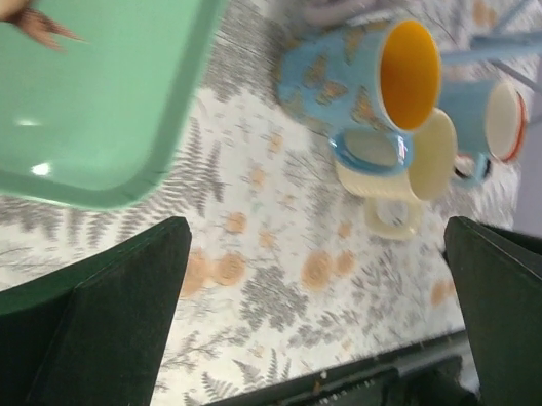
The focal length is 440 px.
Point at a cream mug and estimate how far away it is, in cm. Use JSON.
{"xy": [383, 190], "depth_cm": 42.1}
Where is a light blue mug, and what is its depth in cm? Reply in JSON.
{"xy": [482, 104], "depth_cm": 43.3}
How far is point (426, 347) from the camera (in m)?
0.621
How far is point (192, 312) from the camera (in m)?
0.349
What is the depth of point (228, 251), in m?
0.367
